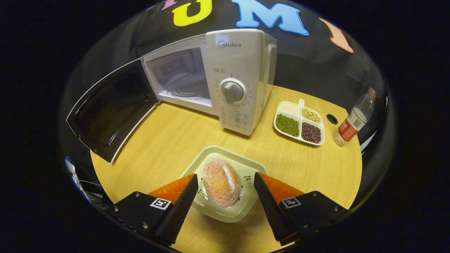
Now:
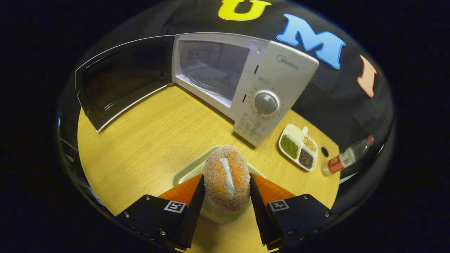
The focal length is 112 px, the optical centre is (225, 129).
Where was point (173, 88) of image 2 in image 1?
[162, 106]
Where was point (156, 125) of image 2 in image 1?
[155, 142]
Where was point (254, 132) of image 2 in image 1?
[239, 122]
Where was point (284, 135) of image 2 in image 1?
[278, 114]
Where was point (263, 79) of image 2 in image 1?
[219, 69]
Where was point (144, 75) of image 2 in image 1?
[131, 103]
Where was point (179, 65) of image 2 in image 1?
[157, 83]
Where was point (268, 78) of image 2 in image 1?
[222, 67]
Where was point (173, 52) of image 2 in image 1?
[146, 74]
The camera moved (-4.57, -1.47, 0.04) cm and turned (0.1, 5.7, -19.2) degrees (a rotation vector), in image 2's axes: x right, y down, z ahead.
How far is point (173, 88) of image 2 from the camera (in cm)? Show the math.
Same point in image 1: (162, 106)
Lens distortion: too large to triangulate
Depth by eye ≈ 33.6 cm
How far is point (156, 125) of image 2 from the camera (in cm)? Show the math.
Same point in image 1: (155, 142)
Lens distortion: too large to triangulate
Depth by eye ≈ 22.8 cm
